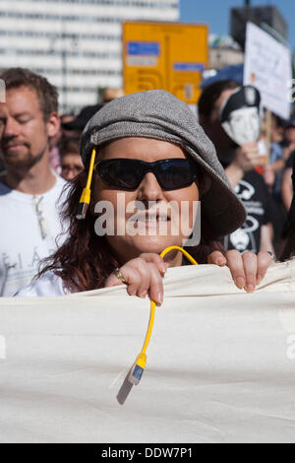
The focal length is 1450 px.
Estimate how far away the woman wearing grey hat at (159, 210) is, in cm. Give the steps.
Edges: (46, 261), (272, 261)
Actual size ≈ 29.8 cm
Size in the image = 272 - 46 = 226 px
Depth = focal length · actual size / size in the image = 1450 · 29.8 / 226 = 191.2 cm
